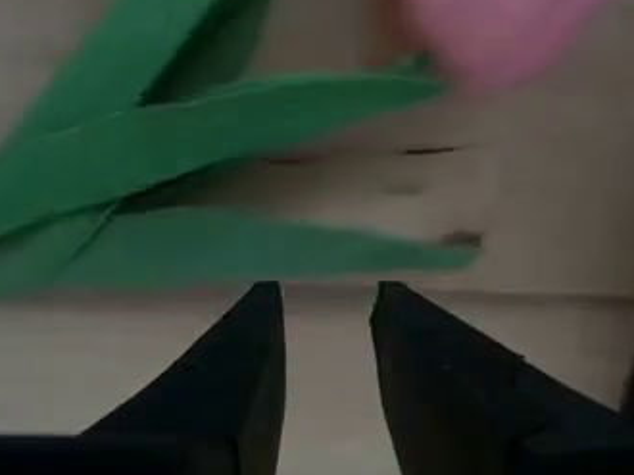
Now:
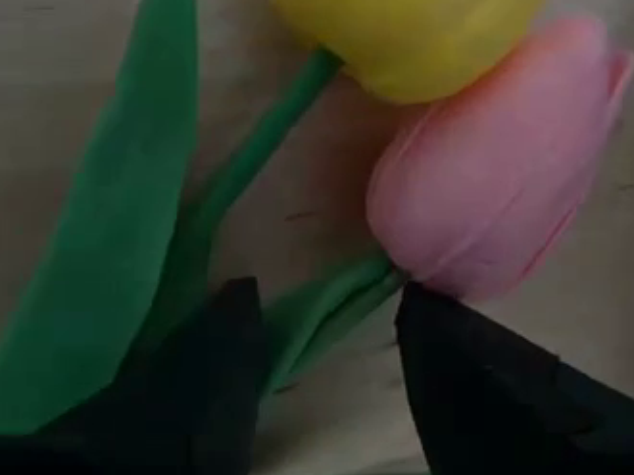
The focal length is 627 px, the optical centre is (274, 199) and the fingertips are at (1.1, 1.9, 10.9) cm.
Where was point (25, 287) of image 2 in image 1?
[113, 11]
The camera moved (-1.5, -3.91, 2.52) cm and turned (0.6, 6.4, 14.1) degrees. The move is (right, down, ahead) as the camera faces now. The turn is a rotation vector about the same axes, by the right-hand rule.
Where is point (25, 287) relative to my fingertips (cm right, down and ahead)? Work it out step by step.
Match in image 1: (113, 11)
Lens distortion: small
With the camera's turn undone = (113, 11) rotated by (-0.6, -6.4, -14.1) degrees = (-5, 66)
Parallax in y = 66 - 287 = -221 px
Pixels from centre = 66 - 199 = -133 px
Depth = (focal length * move down - pixels from centre * move ahead) / parallax = (627 * (-3.91) - (-133) * 2.52) / (-221) = (-2451.57 - (-335.16)) / (-221) = -2116.41 / (-221) = 9.6 cm
Right of the camera = (x - centre x) * depth / focal length = (25 - 274) * 9.6 / 627 = -3.8 cm
Down from the camera = (y - centre y) * depth / focal length = (287 - 199) * 9.6 / 627 = 1.3 cm
Offset = (right, down, depth) - fingertips = (-3.8, 1.3, 9.6) - (1.1, 1.9, 10.9) = (-4.9, -0.6, -1.3) cm
Would closing now pinch that exact spot? maybe
